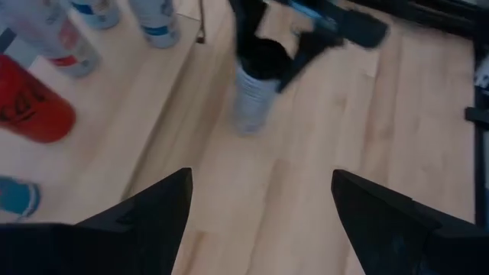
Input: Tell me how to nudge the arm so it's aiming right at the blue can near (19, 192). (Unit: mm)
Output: 261 to the left, 91 down
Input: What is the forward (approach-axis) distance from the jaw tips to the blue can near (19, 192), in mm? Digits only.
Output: 137
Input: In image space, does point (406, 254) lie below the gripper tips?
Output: yes
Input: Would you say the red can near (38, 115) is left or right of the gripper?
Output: left
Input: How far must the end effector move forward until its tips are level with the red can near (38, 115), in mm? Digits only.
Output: 165
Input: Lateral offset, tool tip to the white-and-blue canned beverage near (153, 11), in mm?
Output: 128 to the left
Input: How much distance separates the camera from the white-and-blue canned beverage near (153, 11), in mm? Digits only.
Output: 311
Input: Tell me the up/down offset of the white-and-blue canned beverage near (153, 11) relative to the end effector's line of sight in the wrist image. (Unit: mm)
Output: 102 up
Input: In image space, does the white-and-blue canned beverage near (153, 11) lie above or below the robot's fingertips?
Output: above
